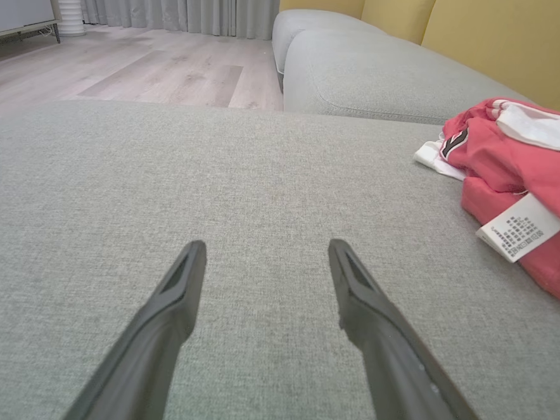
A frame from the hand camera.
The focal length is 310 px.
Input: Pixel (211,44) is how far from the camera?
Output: Approx. 280.8 cm
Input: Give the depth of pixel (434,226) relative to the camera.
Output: Approx. 21.4 cm
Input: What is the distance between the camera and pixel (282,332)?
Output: Approx. 14.5 cm
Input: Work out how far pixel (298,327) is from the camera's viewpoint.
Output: Approx. 14.7 cm
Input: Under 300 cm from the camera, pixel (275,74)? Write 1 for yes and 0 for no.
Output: 1
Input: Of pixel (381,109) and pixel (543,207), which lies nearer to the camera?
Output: Pixel (543,207)
